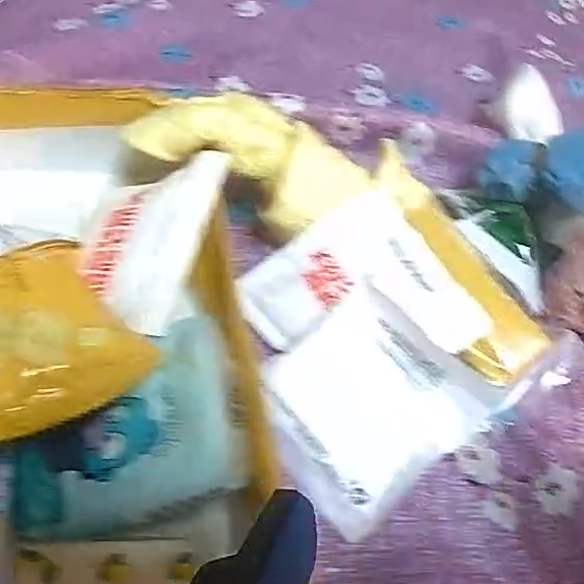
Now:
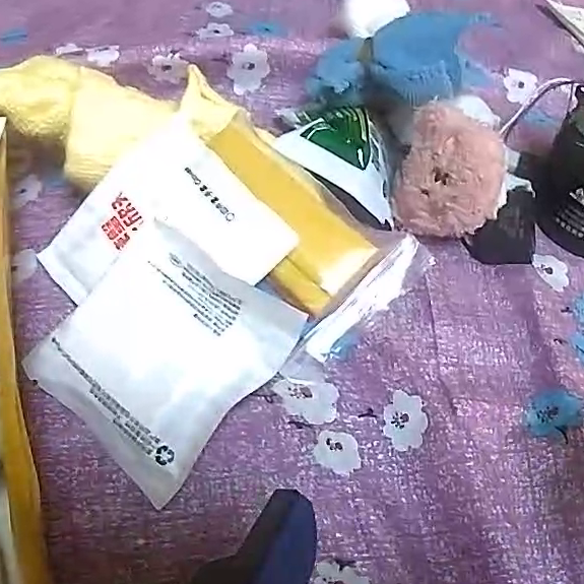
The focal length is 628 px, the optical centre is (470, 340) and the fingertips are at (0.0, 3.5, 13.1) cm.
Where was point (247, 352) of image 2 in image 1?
[448, 418]
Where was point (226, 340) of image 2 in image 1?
[429, 404]
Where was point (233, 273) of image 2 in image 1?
[440, 345]
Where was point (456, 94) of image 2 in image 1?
out of view
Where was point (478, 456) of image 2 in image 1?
out of view
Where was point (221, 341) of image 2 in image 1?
[424, 404]
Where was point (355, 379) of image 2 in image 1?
[515, 449]
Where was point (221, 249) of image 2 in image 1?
[427, 321]
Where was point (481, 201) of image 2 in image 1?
out of view
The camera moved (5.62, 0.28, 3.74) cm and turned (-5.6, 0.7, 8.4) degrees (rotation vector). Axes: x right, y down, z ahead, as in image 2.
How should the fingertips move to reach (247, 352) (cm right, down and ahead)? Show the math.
In image 1: (448, 418)
Lens distortion: small
Corrected for the turn = (448, 418) rotated by (5.6, -0.7, -8.4) degrees = (448, 359)
Parallax in x = 448 − 247 = 201 px
Pixels from centre = 448 − 470 = -22 px
Depth = (focal length × move right − pixels from centre × move ahead) ÷ parallax = (628 × 5.62 − (-22) × 3.74) ÷ 201 = (3529.36 − (-82.28)) ÷ 201 = 3611.64 ÷ 201 = 18.0 cm
Right of the camera ≈ -6.7 cm
Down from the camera ≈ 0.4 cm
From the fingertips = (right, down, depth) − fingertips = (-6.7, 0.4, 18.0) − (0.0, 3.5, 13.1) = (-6.7, -3.1, 4.9) cm
Between the fingers? no
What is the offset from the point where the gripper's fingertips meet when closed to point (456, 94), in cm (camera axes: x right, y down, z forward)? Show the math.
In image 1: out of view, so can't triangulate
Estimated depth ≈ 25.3 cm
Right of the camera ≈ -0.6 cm
Down from the camera ≈ -10.5 cm
From the fingertips = (right, down, depth) − fingertips = (-0.6, -10.5, 25.3) − (0.0, 3.5, 13.1) = (-0.6, -14.0, 12.2) cm
Between the fingers? no
